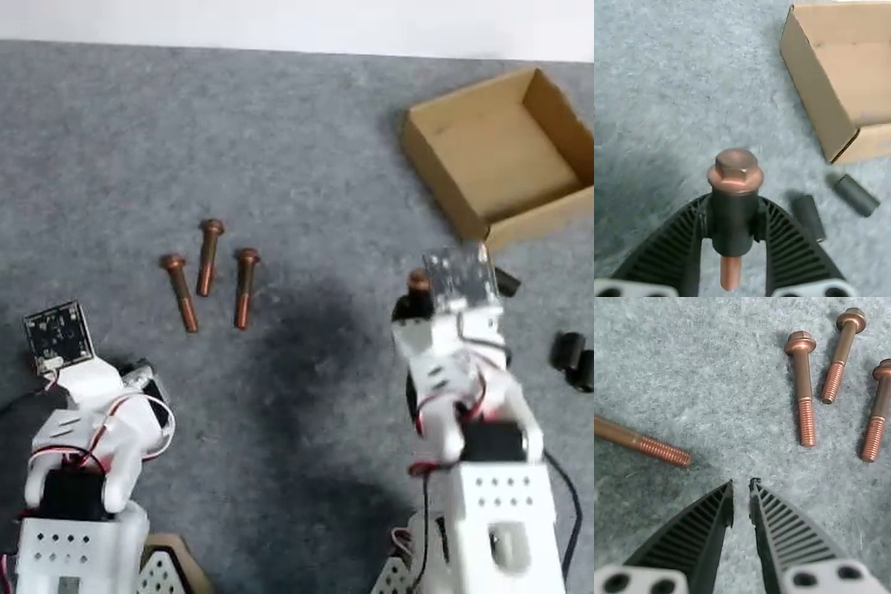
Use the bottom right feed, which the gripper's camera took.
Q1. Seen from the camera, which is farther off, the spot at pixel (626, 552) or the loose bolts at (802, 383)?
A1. The loose bolts at (802, 383) is farther.

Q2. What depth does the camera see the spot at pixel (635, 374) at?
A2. Estimated at 15.9 cm.

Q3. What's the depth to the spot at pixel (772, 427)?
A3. I'd estimate 16.9 cm.

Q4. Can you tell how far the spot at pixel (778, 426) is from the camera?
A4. Maybe 17.0 cm.

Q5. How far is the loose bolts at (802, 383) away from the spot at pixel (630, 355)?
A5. Around 10.4 cm, point to point.

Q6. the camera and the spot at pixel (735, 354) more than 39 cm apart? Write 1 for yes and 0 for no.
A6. 0

